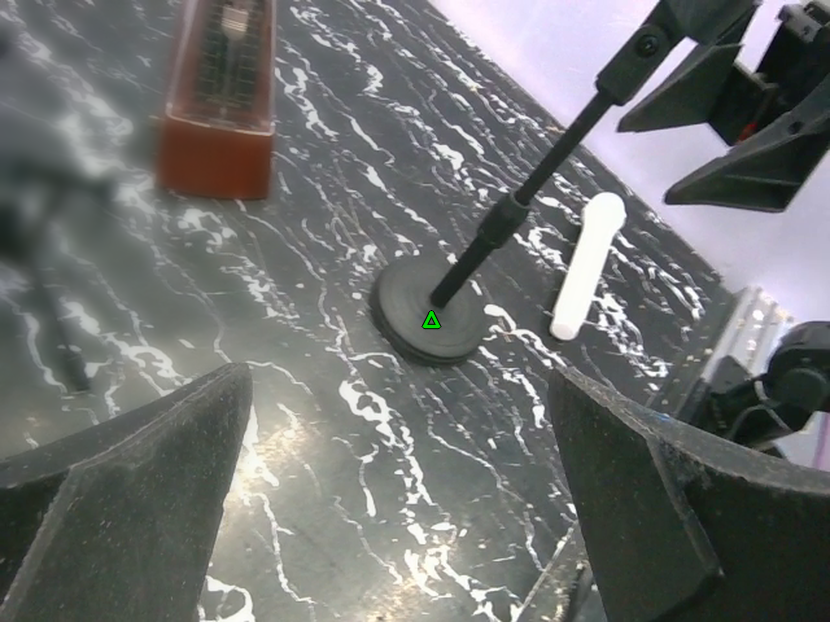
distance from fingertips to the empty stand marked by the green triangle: 28.7 cm
